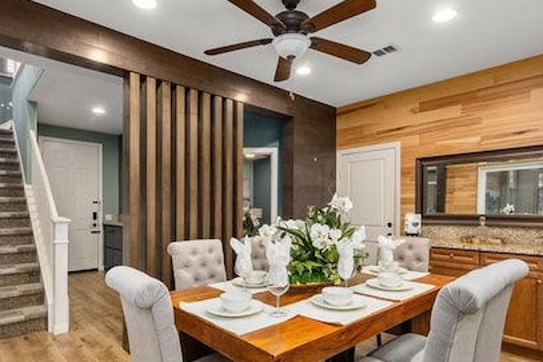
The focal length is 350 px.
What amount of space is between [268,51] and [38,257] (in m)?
3.27

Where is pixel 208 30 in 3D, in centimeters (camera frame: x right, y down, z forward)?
(-50, -119, 294)

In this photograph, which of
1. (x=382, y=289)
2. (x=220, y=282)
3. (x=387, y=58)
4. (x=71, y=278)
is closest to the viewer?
(x=382, y=289)

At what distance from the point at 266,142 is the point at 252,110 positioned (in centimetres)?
96

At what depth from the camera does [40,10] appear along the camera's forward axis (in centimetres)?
263

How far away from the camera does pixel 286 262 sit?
5.28 feet

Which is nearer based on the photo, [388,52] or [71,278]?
[388,52]

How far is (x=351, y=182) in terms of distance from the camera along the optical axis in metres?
4.77

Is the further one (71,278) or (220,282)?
(71,278)

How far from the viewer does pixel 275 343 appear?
1249 mm

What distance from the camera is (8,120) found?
253 inches

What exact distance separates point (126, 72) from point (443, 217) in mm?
3539

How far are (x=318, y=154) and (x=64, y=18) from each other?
309 cm

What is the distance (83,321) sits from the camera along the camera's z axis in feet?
11.7

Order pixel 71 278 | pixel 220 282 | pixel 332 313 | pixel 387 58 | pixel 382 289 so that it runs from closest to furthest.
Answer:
pixel 332 313
pixel 382 289
pixel 220 282
pixel 387 58
pixel 71 278

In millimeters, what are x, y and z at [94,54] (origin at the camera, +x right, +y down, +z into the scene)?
(-1395, -980, 2858)

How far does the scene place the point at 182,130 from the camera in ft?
10.9

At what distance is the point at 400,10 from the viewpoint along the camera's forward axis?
2686 millimetres

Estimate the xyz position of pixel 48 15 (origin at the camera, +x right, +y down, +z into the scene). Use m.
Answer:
(-1.62, -1.18, 2.66)

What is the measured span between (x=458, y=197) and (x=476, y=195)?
7.0 inches

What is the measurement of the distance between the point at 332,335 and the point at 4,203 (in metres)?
4.92

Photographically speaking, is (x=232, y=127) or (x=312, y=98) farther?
(x=312, y=98)

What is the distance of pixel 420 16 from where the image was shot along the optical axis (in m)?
2.77
